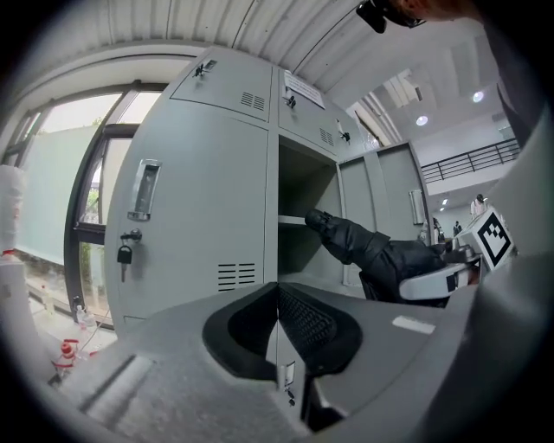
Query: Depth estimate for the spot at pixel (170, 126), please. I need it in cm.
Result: 18.7 cm.
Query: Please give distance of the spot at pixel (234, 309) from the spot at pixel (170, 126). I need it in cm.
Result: 33.1 cm.
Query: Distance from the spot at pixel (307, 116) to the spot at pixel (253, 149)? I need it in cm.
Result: 30.8 cm.
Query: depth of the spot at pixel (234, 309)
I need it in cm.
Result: 6.5 cm.
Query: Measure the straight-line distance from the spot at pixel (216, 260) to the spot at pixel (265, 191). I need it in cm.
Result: 16.6 cm.
